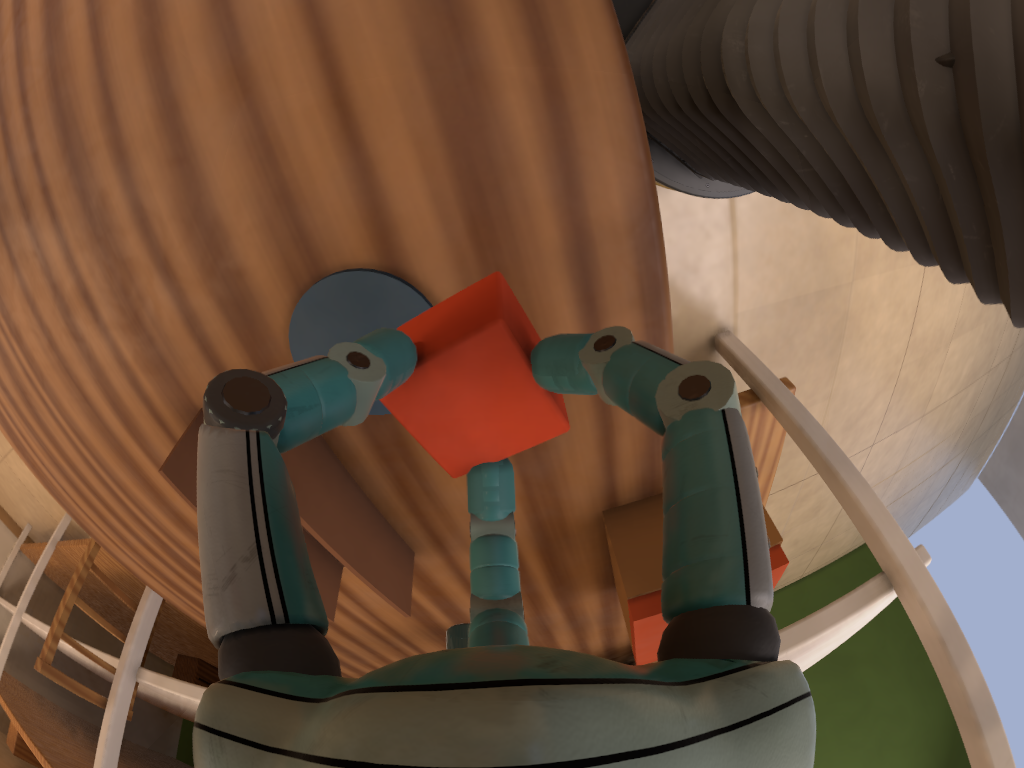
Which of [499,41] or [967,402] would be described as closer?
[499,41]

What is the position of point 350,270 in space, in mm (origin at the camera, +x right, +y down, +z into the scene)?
(-89, -63, 205)

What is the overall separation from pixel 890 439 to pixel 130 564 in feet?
10.188

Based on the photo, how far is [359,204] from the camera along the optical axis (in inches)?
7.40

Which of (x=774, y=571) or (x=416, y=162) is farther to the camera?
(x=774, y=571)

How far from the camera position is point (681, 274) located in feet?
3.303

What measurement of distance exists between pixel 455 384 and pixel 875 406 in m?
2.245

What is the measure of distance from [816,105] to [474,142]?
0.857 feet

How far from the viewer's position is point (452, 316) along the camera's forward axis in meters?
0.135

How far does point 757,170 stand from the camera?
0.406 m

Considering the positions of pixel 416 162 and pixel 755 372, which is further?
pixel 755 372

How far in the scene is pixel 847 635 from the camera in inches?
24.39

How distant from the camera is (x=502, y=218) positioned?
0.659 ft

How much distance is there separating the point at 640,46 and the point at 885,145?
16.36 inches

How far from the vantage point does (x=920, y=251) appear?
0.721 feet

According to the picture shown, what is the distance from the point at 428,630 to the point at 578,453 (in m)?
0.386

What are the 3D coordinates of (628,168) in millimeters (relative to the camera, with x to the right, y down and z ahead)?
(62, -115, 189)

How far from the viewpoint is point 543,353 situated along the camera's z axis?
0.119m

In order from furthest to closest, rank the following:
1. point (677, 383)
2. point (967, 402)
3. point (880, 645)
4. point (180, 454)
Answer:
point (880, 645)
point (967, 402)
point (180, 454)
point (677, 383)

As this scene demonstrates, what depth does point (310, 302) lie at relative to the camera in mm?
211

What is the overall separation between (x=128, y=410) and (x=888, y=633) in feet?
14.073

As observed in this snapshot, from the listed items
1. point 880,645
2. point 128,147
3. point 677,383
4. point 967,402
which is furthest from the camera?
point 880,645

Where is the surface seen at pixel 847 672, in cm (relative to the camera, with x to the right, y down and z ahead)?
(261.3, 224.7, 177.5)
